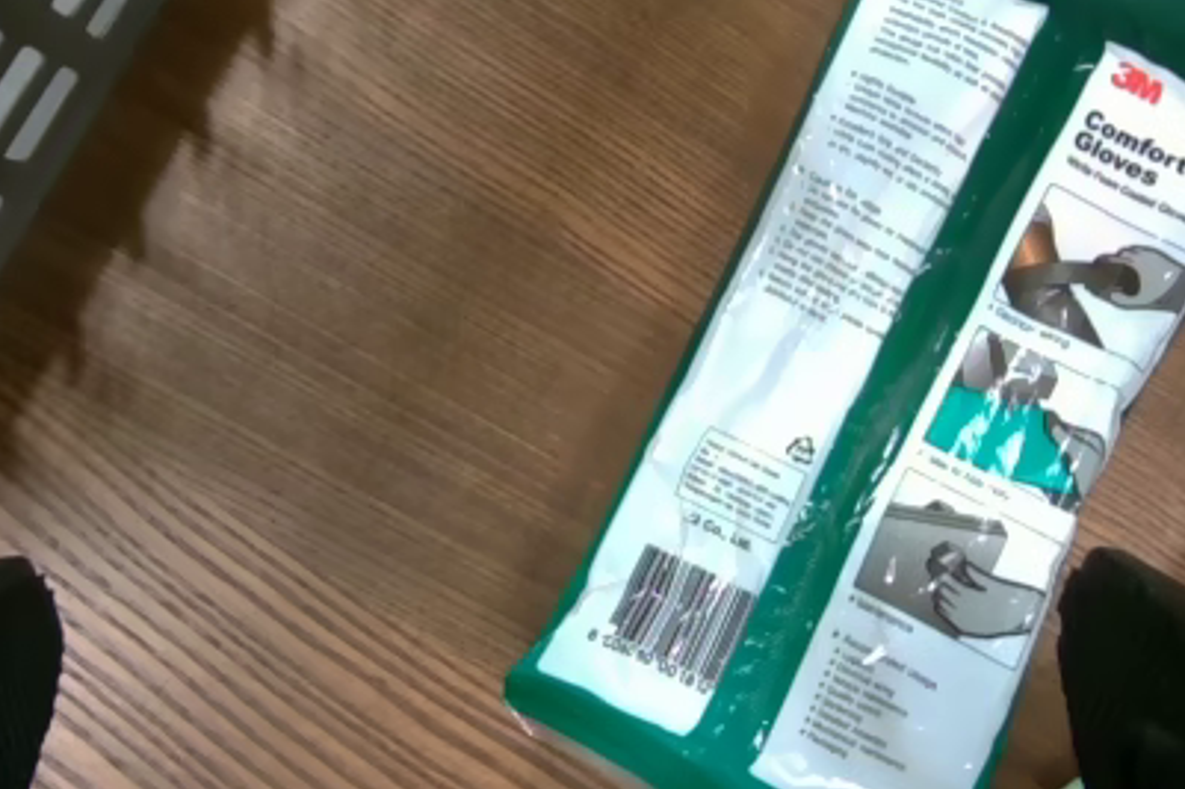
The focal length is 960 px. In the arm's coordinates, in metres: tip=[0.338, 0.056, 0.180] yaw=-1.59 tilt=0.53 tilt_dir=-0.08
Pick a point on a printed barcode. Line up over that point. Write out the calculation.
Printed barcode: pixel (681, 613)
Going straight down, the gripper lands at: (537, 432)
Offset right in the picture ≈ 0.041 m
Offset up in the picture ≈ -0.049 m
Picture right, in the arm's axes = (cos(yaw), sin(yaw)) = (cos(-1.59), sin(-1.59)) = (-0.019, -1.000)
Picture up, in the arm's axes = (-sin(yaw), cos(yaw)) = (1.000, -0.019)
Move = offset right * picture right + offset up * picture up = 0.041 * (-0.019, -1.000) + (-0.049) * (1.000, -0.019) = (-0.050, -0.040) m
New position = tip + move = (0.338, 0.056) + (-0.050, -0.040) = (0.288, 0.016) m
Distance to move = sqrt((-0.050)^2 + (-0.040)^2) = 0.064 m
Lined up before the move (within 0.02 m)? 0.064 >= 0.02, so no
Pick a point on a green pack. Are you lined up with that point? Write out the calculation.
Green pack: pixel (778, 654)
Going straight down, the gripper lands at: (537, 432)
Offset right in the picture ≈ 0.069 m
Offset up in the picture ≈ -0.061 m
Picture right, in the arm's axes = (cos(yaw), sin(yaw)) = (cos(-1.59), sin(-1.59)) = (-0.019, -1.000)
Picture up, in the arm's axes = (-sin(yaw), cos(yaw)) = (1.000, -0.019)
Move = offset right * picture right + offset up * picture up = 0.069 * (-0.019, -1.000) + (-0.061) * (1.000, -0.019) = (-0.062, -0.068) m
New position = tip + move = (0.338, 0.056) + (-0.062, -0.068) = (0.276, -0.012) m
Distance to move = sqrt((-0.062)^2 + (-0.068)^2) = 0.092 m
Lined up (within 0.02 m)? 0.092 >= 0.02, so no
